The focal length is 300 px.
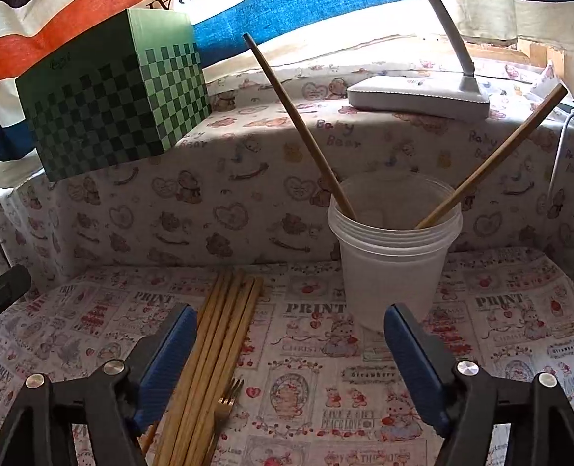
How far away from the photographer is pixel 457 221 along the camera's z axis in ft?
0.568

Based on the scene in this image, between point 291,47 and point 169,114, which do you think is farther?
point 291,47

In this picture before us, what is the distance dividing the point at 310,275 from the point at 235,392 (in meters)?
0.141

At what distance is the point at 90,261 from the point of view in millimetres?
359

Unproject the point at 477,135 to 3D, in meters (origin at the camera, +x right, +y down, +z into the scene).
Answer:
(0.164, -0.083, 0.212)

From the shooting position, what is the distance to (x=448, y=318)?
0.225 metres

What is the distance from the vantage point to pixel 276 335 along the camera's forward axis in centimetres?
24.5

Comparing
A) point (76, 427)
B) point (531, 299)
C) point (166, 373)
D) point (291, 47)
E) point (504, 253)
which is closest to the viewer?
point (166, 373)

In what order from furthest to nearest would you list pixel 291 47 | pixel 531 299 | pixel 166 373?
pixel 291 47 → pixel 531 299 → pixel 166 373

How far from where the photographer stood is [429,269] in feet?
0.614

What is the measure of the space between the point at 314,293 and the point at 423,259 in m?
0.128

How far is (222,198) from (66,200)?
21.4 centimetres

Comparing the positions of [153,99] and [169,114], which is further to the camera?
[169,114]

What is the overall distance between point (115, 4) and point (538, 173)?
20.38 inches

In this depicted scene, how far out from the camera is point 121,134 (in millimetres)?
228

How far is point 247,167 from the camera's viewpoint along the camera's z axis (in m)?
0.262

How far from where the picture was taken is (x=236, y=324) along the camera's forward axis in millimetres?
252

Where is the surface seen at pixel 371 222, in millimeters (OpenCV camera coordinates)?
(74, -9, 255)

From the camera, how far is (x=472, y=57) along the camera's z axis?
291mm

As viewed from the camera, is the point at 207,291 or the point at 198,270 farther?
the point at 198,270

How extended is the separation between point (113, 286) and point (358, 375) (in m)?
0.299

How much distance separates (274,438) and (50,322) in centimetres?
31.2

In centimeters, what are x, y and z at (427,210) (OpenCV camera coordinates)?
(11.4, -1.8, 22.6)
